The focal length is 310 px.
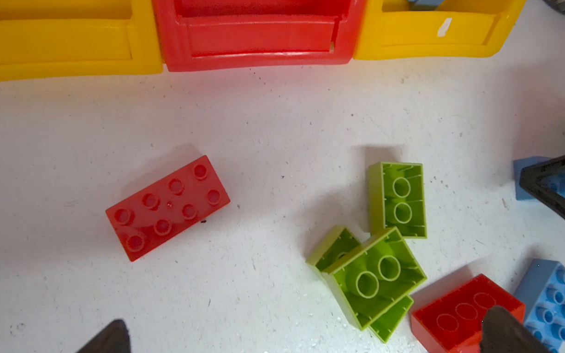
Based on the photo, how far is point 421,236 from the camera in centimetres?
21.1

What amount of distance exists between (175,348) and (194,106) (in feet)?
0.472

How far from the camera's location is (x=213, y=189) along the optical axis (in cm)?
18.5

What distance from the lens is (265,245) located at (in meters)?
0.210

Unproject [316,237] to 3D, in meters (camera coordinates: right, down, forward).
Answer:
(0.024, 0.039, 0.218)

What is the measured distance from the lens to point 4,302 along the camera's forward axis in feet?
0.577

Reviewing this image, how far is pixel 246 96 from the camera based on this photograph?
0.719 feet

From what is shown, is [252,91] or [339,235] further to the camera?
[252,91]

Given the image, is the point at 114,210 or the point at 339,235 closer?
the point at 114,210

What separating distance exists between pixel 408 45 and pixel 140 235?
20.5 centimetres

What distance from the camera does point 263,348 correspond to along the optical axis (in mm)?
201

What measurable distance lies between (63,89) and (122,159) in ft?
0.185

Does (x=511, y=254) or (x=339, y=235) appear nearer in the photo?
(x=339, y=235)

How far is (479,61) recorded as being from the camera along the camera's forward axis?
0.874 feet

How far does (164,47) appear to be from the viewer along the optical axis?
0.173 metres

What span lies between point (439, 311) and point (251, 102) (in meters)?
0.186

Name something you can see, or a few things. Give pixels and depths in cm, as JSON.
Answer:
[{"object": "containers", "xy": [256, 45], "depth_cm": 18.7}]

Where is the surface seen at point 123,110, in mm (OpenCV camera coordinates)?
(-105, -41, 201)
